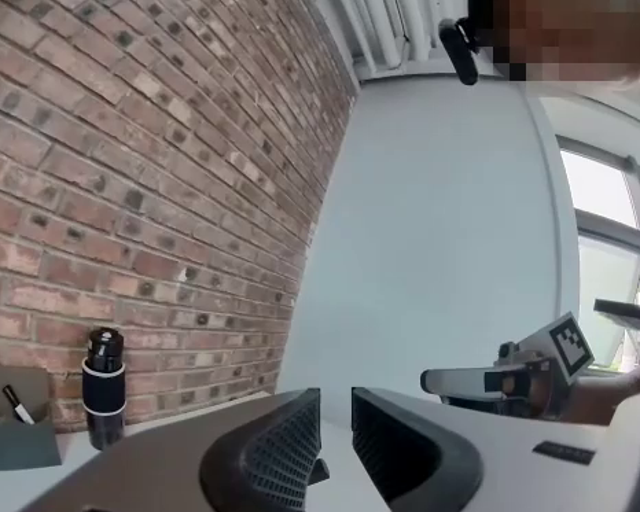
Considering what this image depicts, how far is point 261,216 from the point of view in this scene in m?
0.702

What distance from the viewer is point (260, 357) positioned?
733 mm

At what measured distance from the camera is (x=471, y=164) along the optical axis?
0.786 meters

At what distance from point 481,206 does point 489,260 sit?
9.23 inches

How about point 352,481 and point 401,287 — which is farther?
point 401,287

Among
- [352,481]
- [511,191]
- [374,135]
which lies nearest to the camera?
[352,481]

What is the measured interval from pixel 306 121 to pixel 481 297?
99.2cm

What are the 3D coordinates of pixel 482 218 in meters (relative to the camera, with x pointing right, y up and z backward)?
(0.640, 0.171, -0.691)

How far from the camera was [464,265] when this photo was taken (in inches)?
26.28

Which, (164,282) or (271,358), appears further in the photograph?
(271,358)

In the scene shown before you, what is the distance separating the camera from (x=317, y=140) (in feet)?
3.069

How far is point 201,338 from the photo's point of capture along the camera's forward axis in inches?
20.59

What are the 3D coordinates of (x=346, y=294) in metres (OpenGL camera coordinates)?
(0.109, -0.157, -0.831)

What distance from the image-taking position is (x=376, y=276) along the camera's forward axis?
0.802 meters

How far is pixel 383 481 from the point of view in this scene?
58 millimetres

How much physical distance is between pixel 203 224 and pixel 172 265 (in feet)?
0.440

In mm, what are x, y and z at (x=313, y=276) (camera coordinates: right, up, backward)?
(-28, -91, -924)

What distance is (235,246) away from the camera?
0.619 metres

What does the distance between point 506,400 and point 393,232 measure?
2.504 ft

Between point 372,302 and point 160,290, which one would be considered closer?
point 160,290

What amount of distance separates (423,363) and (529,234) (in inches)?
26.09

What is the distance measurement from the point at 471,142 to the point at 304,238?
0.944 metres

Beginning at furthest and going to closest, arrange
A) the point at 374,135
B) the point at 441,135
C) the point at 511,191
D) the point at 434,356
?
1. the point at 374,135
2. the point at 441,135
3. the point at 511,191
4. the point at 434,356
